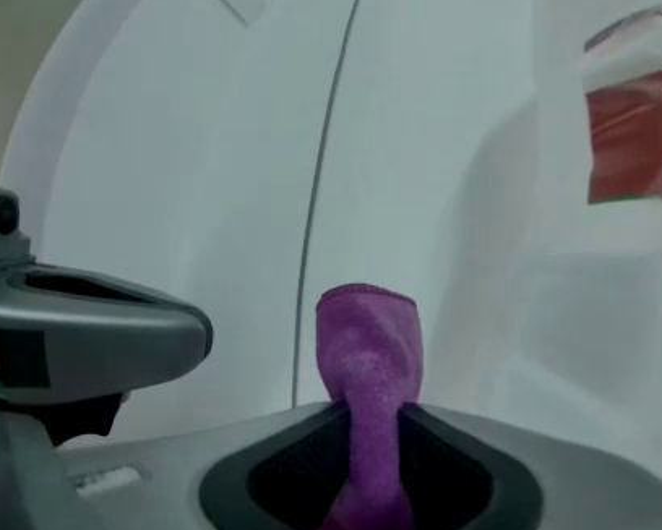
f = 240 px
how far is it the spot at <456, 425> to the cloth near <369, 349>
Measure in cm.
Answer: roughly 5.0 centimeters
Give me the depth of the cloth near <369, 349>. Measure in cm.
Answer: Roughly 10.5 centimeters.
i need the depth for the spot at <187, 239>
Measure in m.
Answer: Roughly 0.391 meters from the viewpoint.
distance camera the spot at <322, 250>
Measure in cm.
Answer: 30.7 centimeters from the camera.
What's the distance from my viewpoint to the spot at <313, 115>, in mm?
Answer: Approximately 321 millimeters.
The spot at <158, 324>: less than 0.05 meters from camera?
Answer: no
